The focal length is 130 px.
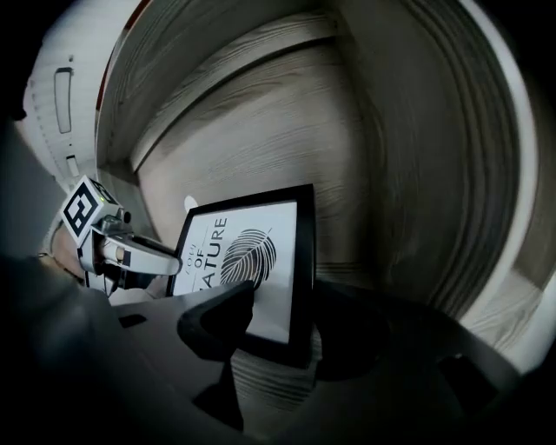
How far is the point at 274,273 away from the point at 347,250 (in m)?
0.108

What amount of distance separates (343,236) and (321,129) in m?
0.128

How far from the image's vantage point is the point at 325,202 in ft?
0.486

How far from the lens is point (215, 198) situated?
7.90 inches

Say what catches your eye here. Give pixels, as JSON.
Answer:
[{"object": "grey wood-grain shelf", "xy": [260, 386]}]

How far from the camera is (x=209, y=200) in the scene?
0.679 feet

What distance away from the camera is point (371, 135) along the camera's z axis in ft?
0.325

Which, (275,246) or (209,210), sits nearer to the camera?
(275,246)

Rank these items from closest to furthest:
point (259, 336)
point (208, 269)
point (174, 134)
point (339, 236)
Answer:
point (259, 336)
point (208, 269)
point (339, 236)
point (174, 134)

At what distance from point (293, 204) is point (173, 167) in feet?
0.855

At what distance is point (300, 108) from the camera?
117mm

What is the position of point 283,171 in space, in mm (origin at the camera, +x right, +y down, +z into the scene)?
(5, -57, 151)

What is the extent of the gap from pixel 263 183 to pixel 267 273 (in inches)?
4.34

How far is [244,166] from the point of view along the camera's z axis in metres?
0.165

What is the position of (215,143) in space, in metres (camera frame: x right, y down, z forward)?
(-0.094, -0.111, 0.166)

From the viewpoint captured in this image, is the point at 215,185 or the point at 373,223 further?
the point at 215,185

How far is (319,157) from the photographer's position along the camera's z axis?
0.132m

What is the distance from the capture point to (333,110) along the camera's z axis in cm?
10.8
